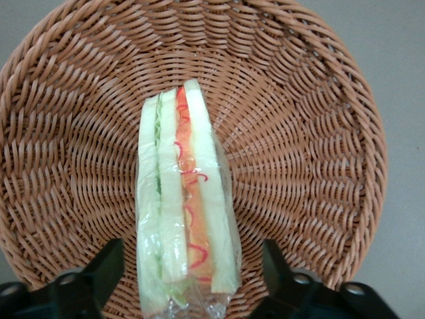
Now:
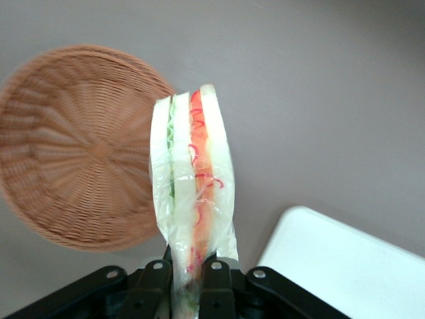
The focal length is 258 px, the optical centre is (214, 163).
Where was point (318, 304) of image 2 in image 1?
on the gripper
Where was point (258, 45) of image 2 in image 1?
out of view
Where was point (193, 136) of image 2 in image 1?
moved
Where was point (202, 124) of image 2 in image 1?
moved
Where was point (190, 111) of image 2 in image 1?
moved
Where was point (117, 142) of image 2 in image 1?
hidden
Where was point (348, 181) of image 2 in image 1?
out of view
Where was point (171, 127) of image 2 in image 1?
moved
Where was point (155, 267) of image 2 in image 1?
on the gripper
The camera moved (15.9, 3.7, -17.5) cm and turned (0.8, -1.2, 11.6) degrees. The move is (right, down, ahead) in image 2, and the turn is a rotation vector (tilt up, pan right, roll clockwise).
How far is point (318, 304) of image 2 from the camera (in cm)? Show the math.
In image 1: it moves with the camera, so can't triangulate
Depth ≈ 9.1 cm
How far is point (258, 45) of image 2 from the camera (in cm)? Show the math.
In image 1: out of view, so can't triangulate
Depth ≈ 39.9 cm
